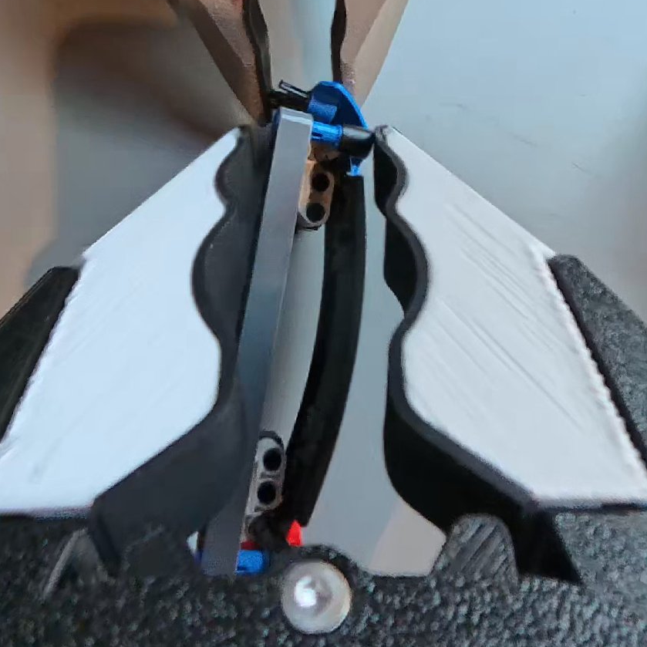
The distance between the camera and the point at (x=158, y=33) comes out to 16.2 centimeters.
A string stretched from the point at (x=451, y=94) to the point at (x=493, y=188) would measure 3.4 centimeters.
Between the point at (x=240, y=104) and the point at (x=132, y=227), the one that comes first in depth is the point at (x=132, y=227).
Of the point at (x=451, y=94) and the point at (x=91, y=485), nearest the camera position is the point at (x=91, y=485).
Checking the point at (x=265, y=150) against the point at (x=493, y=188), the one with less depth is the point at (x=265, y=150).
